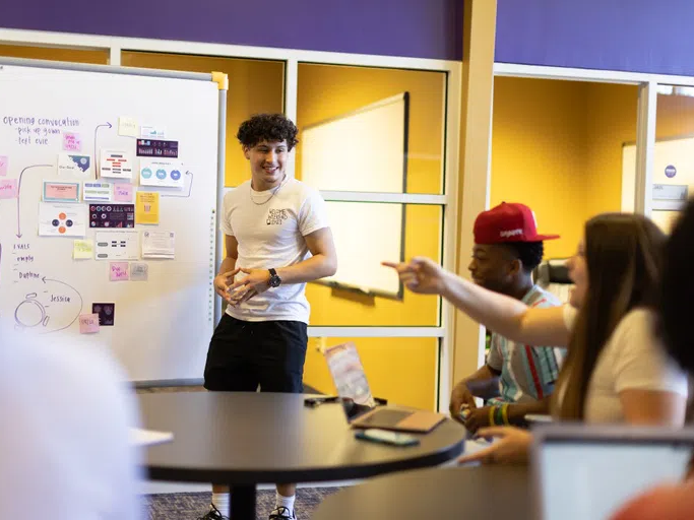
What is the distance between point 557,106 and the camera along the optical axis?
280 inches

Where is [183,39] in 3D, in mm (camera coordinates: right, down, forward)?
(-764, -1032, 4289)

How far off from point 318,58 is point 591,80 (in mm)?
1488

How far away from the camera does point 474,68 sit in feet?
15.0

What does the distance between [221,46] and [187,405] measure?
237 centimetres

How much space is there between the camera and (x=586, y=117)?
7147mm

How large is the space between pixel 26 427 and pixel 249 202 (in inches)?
110

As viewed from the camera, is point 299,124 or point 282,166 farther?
point 299,124

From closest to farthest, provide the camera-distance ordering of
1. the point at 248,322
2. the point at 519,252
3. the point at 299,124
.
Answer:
the point at 519,252, the point at 248,322, the point at 299,124

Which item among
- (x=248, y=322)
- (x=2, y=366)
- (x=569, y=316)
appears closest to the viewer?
(x=2, y=366)

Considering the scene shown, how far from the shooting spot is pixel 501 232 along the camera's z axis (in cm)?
273

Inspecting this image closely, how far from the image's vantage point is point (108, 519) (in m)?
1.07

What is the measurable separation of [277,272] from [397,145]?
1.43 metres

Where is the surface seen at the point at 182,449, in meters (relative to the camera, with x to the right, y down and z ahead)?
(-0.35, 0.40, 1.93)

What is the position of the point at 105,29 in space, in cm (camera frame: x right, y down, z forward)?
(-110, -105, 419)

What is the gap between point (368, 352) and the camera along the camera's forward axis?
4820mm

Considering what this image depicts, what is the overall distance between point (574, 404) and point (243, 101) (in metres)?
2.99

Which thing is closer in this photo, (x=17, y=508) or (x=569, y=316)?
(x=17, y=508)

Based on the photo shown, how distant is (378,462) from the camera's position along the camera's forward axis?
187cm

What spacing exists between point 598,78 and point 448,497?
364 cm

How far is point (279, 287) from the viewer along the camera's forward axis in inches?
145

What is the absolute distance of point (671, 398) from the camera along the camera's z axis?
1.69 m

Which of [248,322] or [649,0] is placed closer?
[248,322]
